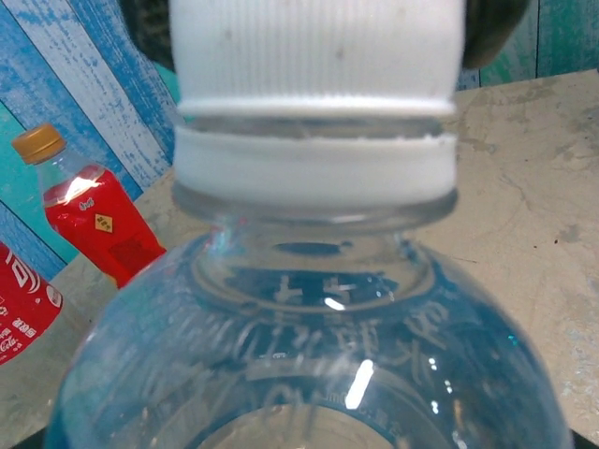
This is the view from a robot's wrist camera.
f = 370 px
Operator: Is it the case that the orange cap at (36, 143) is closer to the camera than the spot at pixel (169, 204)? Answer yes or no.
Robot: yes
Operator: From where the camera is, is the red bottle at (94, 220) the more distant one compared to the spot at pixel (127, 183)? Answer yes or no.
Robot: no
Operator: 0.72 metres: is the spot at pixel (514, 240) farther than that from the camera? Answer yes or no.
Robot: no
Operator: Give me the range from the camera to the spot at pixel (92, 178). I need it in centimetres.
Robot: Roughly 27.3 centimetres.
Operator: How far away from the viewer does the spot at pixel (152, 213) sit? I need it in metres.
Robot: Looks like 0.607 metres.
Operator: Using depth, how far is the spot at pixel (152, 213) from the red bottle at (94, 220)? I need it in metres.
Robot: ~0.344 metres
